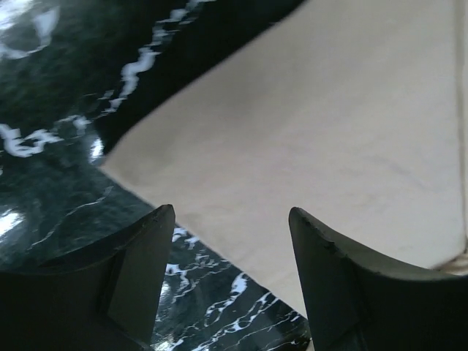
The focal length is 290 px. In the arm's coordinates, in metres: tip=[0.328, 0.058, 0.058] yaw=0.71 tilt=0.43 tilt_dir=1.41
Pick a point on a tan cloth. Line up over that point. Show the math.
Tan cloth: pixel (329, 118)
Where the gripper would land: (209, 171)
Error right in the image ≈ 0.082 m
Error up in the image ≈ 0.027 m
Image right, in the arm's axes = (cos(yaw), sin(yaw)) = (cos(0.71), sin(0.71)) = (0.758, 0.652)
Image up, in the arm's axes = (-sin(yaw), cos(yaw)) = (-0.652, 0.758)
Move = error right × image right + error up × image up = 0.082 × (0.758, 0.652) + 0.027 × (-0.652, 0.758) = (0.045, 0.074) m
New position = tip + move = (0.328, 0.058) + (0.045, 0.074) = (0.373, 0.132) m
Distance to move = √(0.045² + 0.074²) = 0.087 m
Lined up before moving (within 0.02 m)? 0.087 ≥ 0.02, so no
